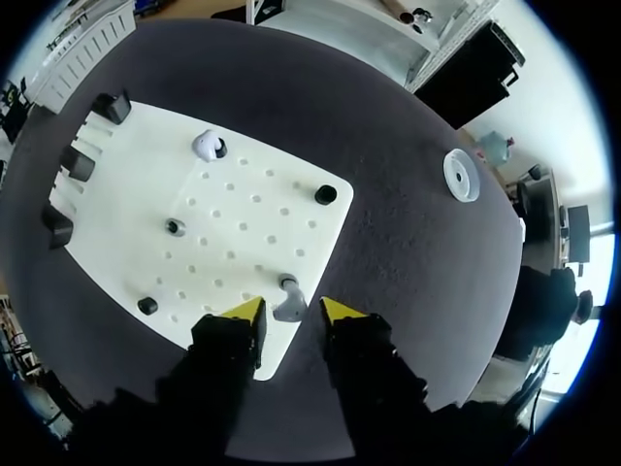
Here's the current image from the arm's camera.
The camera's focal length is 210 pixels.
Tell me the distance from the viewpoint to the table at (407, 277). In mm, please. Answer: I'd say 153 mm.
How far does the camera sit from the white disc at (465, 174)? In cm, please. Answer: 18.1 cm from the camera.
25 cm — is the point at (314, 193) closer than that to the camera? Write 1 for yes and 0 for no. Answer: 1
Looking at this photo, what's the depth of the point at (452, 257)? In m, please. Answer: It's 0.166 m away.
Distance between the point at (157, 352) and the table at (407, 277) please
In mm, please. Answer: ~215 mm
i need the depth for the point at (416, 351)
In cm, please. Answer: It's about 14.8 cm away.
